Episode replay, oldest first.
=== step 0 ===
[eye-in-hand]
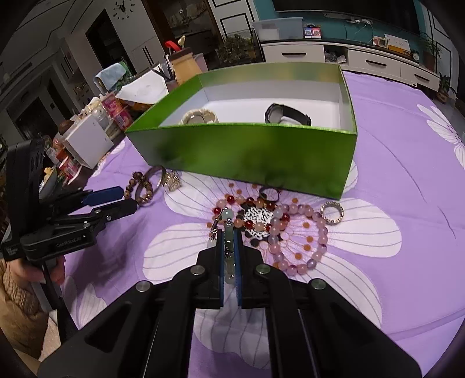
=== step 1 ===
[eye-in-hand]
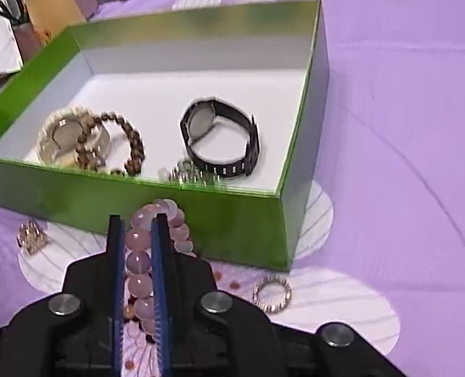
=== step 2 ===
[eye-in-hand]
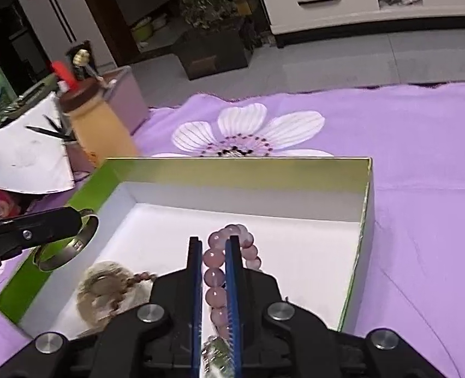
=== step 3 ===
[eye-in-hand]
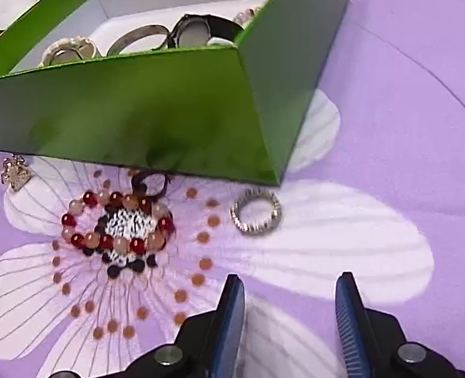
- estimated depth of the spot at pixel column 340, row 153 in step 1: 28 cm
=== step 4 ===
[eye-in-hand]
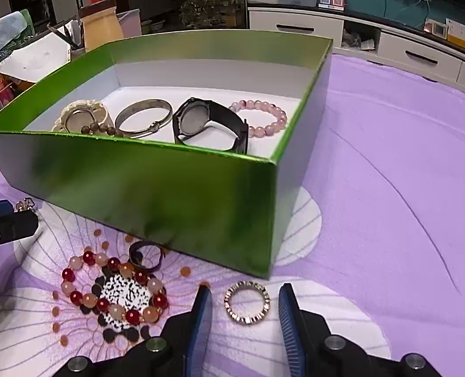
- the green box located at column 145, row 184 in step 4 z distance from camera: 11 cm
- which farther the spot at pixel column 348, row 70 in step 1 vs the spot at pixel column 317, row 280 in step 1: the spot at pixel column 348, row 70 in step 1
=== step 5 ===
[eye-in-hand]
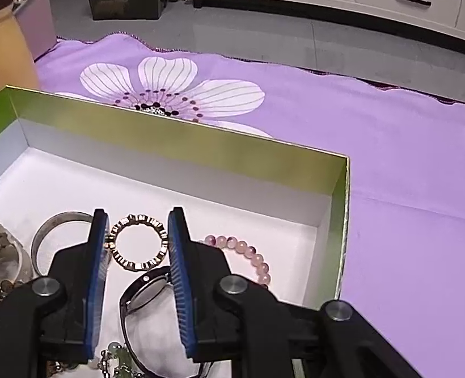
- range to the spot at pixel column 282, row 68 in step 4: 25 cm
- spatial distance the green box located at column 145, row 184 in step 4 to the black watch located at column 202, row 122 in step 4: 13 cm
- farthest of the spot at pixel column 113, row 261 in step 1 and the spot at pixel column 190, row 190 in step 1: the spot at pixel column 190, row 190 in step 1
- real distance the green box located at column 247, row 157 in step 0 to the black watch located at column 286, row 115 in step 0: 13 cm
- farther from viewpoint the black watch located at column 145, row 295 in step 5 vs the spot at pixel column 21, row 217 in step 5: the spot at pixel column 21, row 217 in step 5
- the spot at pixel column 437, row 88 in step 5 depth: 132 cm
